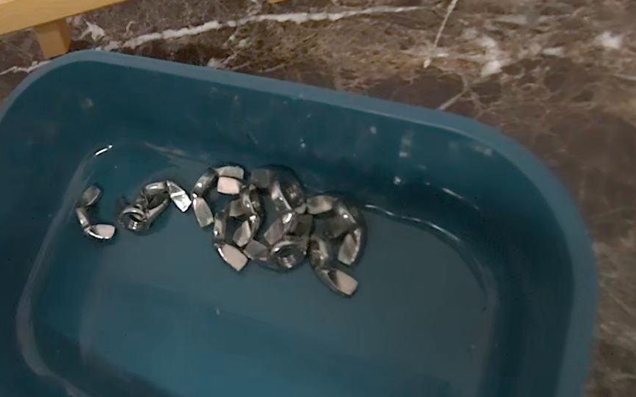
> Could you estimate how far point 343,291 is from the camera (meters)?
0.229 meters.
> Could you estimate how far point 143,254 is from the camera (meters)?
0.250 meters.
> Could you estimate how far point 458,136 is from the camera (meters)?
0.182 meters.
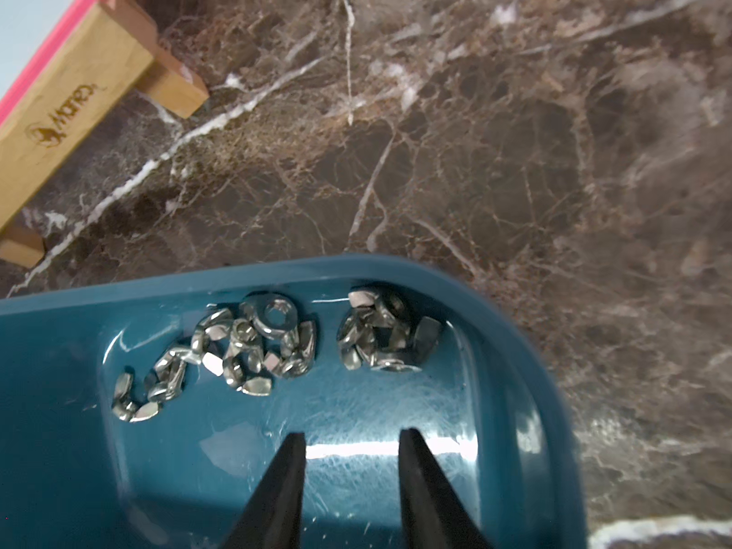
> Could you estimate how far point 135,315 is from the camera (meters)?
0.171 meters.
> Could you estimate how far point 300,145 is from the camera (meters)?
0.148 meters.
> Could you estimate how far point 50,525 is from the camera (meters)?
0.143 meters.
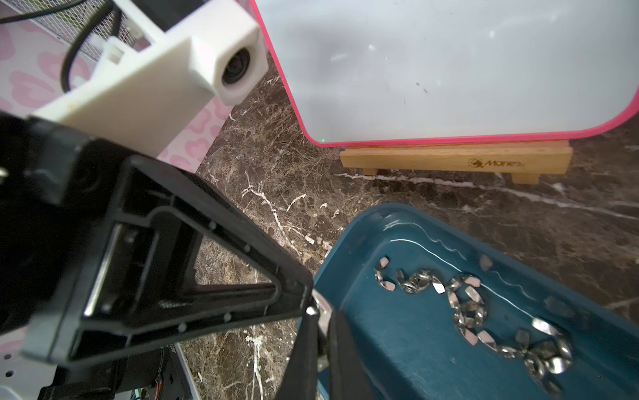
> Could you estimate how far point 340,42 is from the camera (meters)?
0.204 meters.
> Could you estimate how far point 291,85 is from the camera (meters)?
0.260 meters.
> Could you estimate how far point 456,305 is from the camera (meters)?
0.205 meters.
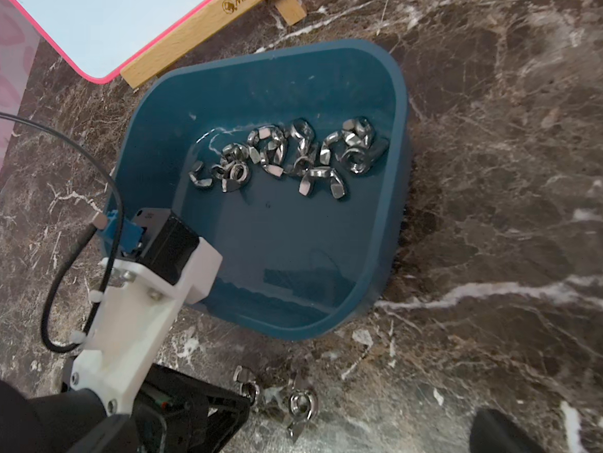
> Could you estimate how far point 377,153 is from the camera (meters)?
0.244 meters.
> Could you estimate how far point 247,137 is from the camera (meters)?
0.318 meters.
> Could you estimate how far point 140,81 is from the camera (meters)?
0.351 meters.
